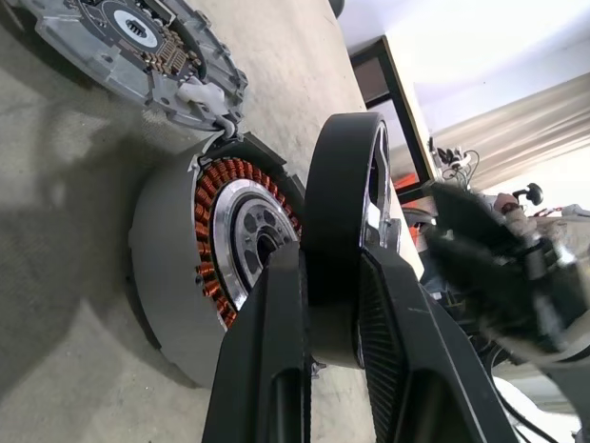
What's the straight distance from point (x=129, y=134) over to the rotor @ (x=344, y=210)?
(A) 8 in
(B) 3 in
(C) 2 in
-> B
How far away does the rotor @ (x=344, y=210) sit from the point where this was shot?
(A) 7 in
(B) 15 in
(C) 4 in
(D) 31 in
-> C
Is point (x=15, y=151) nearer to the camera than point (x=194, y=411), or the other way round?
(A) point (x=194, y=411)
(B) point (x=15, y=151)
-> B
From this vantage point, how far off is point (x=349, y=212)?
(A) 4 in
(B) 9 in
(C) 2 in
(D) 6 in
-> A
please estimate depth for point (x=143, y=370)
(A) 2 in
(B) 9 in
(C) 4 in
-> C
